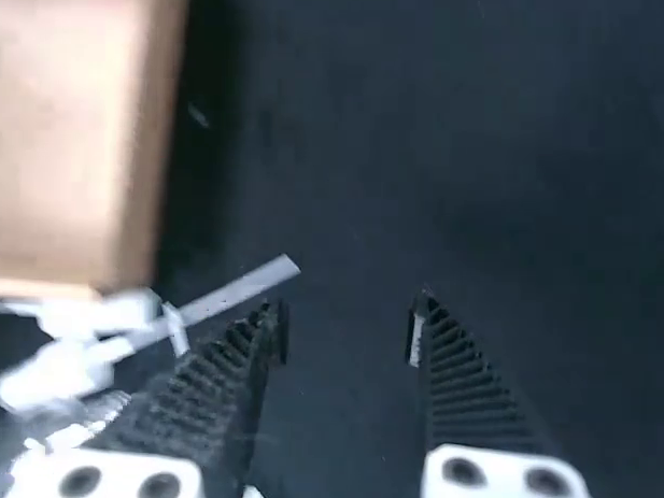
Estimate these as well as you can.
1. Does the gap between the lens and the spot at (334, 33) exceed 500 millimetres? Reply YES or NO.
NO
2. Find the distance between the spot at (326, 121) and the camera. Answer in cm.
22.1 centimetres
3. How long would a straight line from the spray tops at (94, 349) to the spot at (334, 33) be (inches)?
7.0 inches
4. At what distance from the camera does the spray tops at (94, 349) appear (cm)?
21.6 centimetres
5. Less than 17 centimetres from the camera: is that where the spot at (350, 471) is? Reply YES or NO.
NO
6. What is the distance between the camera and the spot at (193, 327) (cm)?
22.4 centimetres
